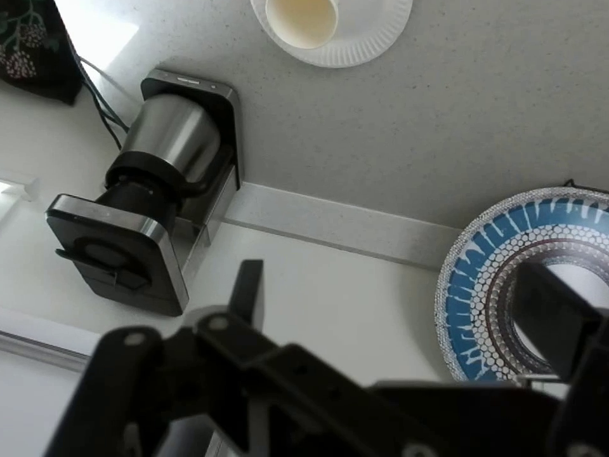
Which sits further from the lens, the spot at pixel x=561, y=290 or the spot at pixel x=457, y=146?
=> That's the spot at pixel x=457, y=146.
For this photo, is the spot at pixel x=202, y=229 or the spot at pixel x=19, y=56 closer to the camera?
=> It looks like the spot at pixel x=202, y=229 is nearer.
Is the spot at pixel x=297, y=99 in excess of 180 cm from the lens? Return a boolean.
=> False
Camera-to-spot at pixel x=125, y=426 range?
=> Roughly 8.2 cm.
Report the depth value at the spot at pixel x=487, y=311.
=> It's 79.6 cm away.
